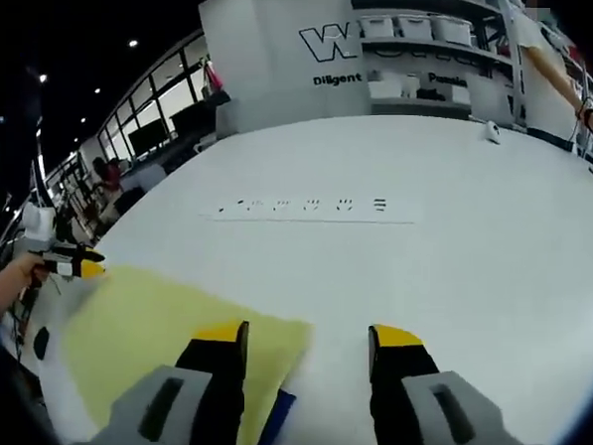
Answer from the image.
camera to the surface at (230,89) distance pls
1) 1.0 metres
2) 2.0 metres
2
Checking: how far is the surface at (358,237) from my camera right now?
1) 0.3 metres
2) 0.2 metres
2
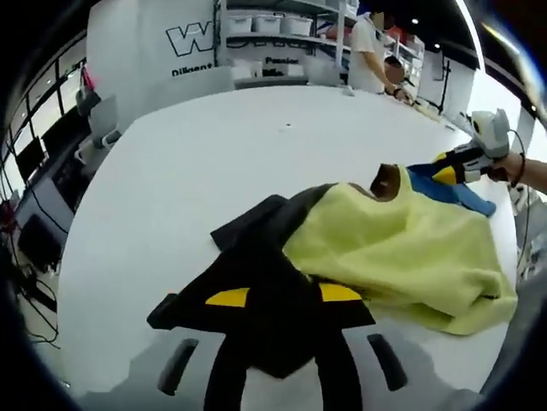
camera to the garment located at (392,248) distance pls
Round it.
0.1 metres
Checking: how far is the surface at (273,247) from my camera right now? Round it.
0.1 metres
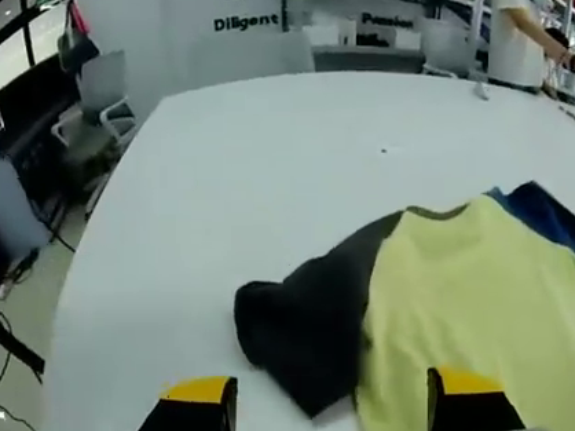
camera to the surface at (394,127) distance pls
1) 0.5 metres
2) 0.2 metres
1
Checking: how far is the surface at (193,19) from my camera right now?
1) 3.6 metres
2) 1.9 metres
3) 6.6 metres
2
